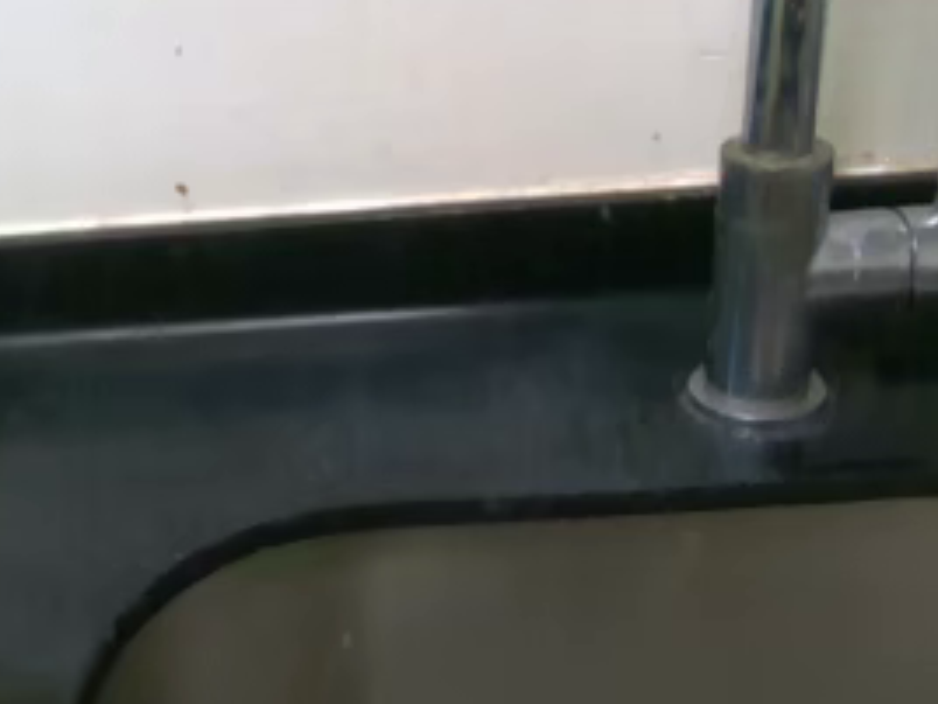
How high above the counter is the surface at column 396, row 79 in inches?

about 3.9 inches

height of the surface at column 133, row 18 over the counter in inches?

about 5.2 inches

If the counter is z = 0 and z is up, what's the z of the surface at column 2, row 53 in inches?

about 4.8 inches

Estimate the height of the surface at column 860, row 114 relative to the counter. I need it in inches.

about 2.7 inches

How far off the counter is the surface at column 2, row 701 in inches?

about 0.0 inches

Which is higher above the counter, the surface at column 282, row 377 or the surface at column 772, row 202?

the surface at column 772, row 202

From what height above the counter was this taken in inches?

about 9.4 inches

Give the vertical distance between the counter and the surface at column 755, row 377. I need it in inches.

about 0.7 inches

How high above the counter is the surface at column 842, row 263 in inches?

about 2.3 inches

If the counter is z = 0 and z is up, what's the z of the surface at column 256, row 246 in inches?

about 1.5 inches

